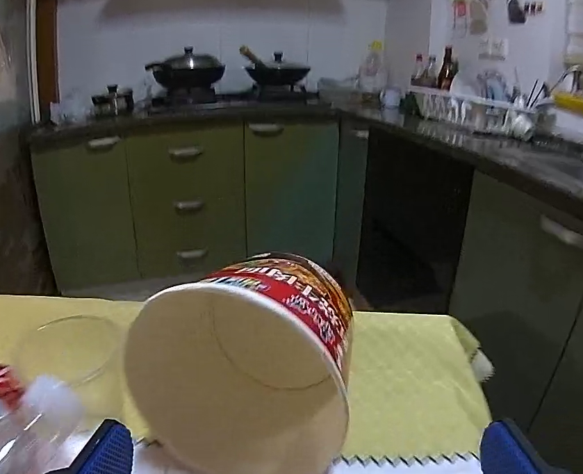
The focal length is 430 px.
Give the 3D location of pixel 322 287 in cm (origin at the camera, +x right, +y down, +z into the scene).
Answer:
(1.6, 2.7, 22.8)

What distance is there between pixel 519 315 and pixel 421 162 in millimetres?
535

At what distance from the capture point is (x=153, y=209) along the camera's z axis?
1.676 meters

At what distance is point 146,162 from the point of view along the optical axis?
1.600 metres

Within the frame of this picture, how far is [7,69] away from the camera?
1248mm

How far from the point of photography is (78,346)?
0.907 feet

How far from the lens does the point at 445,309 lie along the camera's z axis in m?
1.117

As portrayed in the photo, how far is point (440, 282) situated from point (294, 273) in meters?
0.999

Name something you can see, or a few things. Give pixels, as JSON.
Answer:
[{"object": "clear bottle", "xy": [3, 448]}]

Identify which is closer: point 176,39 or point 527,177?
point 527,177

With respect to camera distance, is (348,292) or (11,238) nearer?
(11,238)

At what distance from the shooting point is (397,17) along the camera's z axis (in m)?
2.031

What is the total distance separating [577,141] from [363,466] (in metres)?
1.375

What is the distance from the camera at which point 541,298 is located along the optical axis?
755mm

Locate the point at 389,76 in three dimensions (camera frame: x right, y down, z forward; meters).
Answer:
(0.514, -0.876, 2.159)

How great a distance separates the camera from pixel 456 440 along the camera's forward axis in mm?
249

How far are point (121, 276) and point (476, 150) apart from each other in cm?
147.2

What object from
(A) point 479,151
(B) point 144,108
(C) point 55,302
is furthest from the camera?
(B) point 144,108
